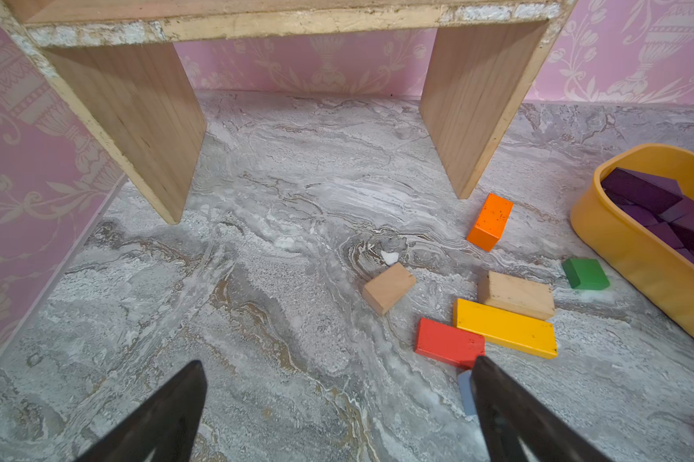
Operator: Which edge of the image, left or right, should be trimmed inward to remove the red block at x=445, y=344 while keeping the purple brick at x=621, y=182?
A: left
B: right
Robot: A
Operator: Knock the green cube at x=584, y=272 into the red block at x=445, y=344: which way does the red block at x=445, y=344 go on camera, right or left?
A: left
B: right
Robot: A
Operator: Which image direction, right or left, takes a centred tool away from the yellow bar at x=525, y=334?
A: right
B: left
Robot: B
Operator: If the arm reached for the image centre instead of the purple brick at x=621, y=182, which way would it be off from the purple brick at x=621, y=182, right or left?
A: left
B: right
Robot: A
